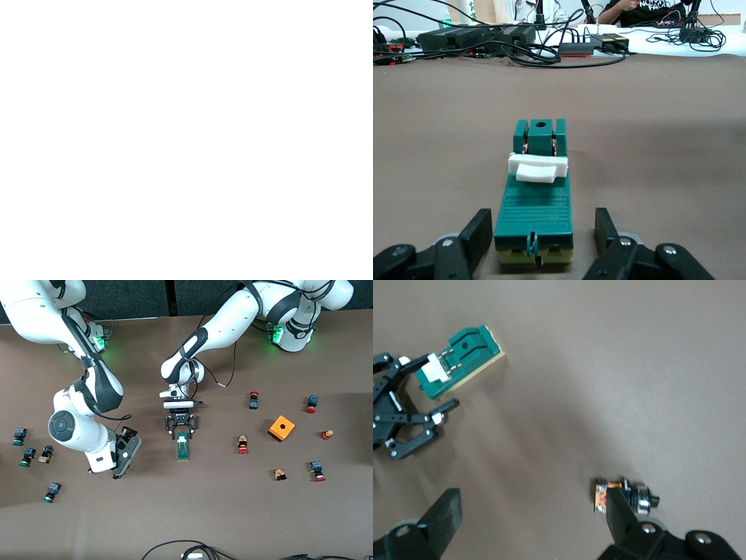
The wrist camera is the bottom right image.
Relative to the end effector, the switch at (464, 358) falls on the left.
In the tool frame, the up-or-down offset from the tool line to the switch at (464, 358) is 10.0 cm up.
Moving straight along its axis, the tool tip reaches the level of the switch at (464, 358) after 16.6 cm.
